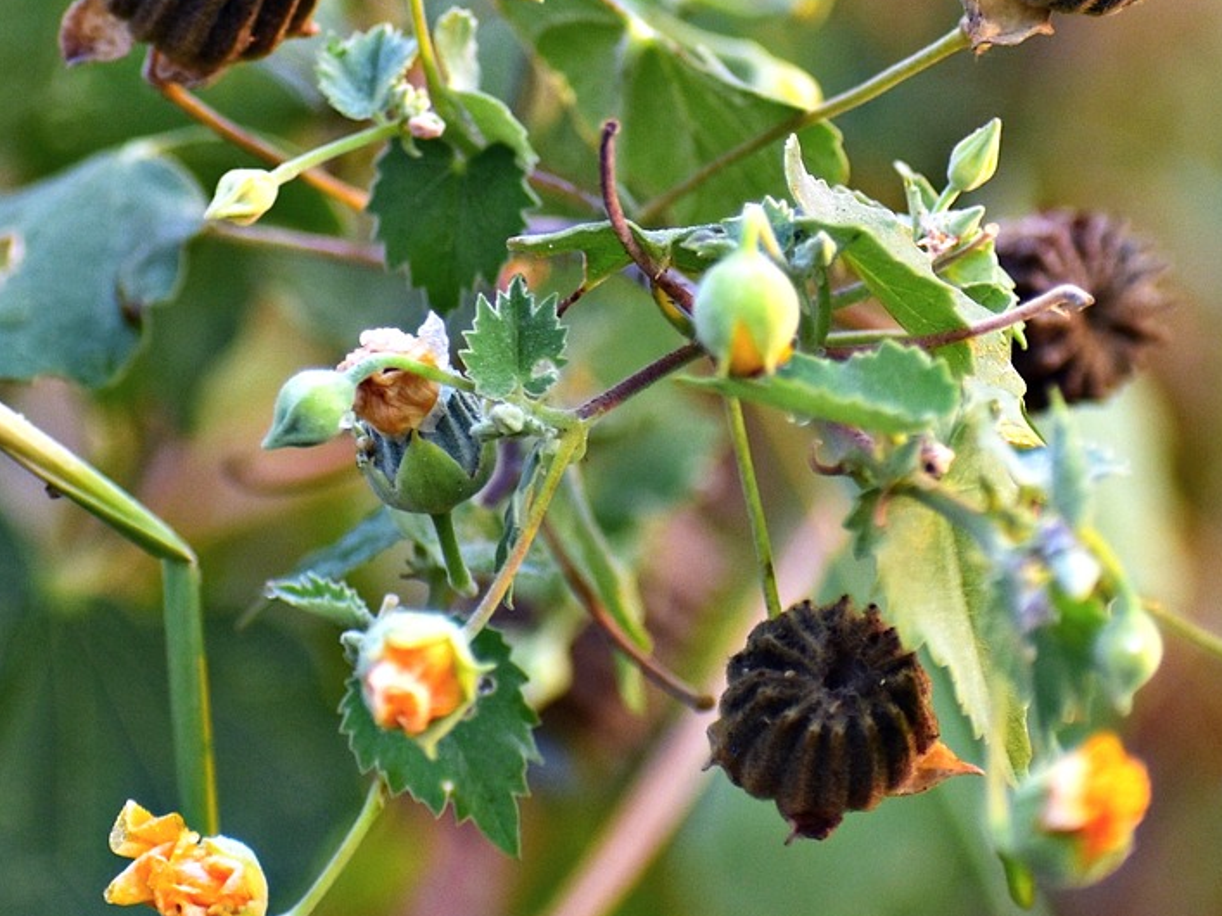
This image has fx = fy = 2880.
i need the depth for the thin curved stem at pixel (816, 114)
Use millimeters. Leave out the unit.
183
Is the surface at (82, 339) farther from the camera than the surface at (967, 445), or is it the other way around?
surface at (82, 339)
how far away is the plant stem at pixel (2, 422) from the camera in this shot
Use millimeters. Leave out the unit.
171
Identify the one closer to the camera: the surface at (462, 453) or the surface at (99, 778).
surface at (462, 453)
